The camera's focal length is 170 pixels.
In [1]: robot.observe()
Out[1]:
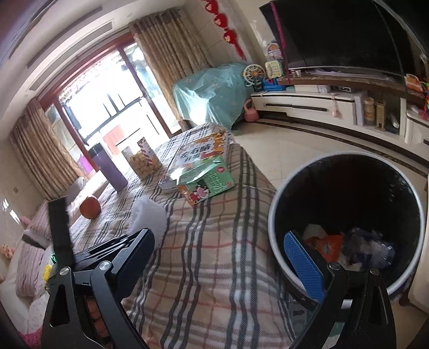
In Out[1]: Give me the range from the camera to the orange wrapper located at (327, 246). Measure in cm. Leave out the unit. 20.0
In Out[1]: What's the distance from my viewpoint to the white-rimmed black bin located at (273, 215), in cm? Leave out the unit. 17.8
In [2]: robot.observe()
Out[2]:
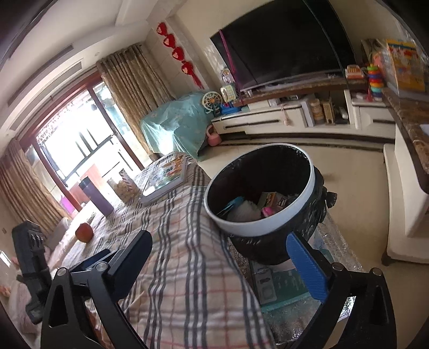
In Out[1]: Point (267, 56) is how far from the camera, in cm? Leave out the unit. 137.5
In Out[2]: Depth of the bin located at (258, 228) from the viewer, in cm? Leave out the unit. 20.8
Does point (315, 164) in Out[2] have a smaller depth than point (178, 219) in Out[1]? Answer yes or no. no
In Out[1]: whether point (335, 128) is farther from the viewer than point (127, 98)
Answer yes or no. no
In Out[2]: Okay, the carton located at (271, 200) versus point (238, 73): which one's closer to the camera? carton located at (271, 200)
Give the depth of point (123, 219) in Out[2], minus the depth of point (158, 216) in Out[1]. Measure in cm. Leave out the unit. 24.1
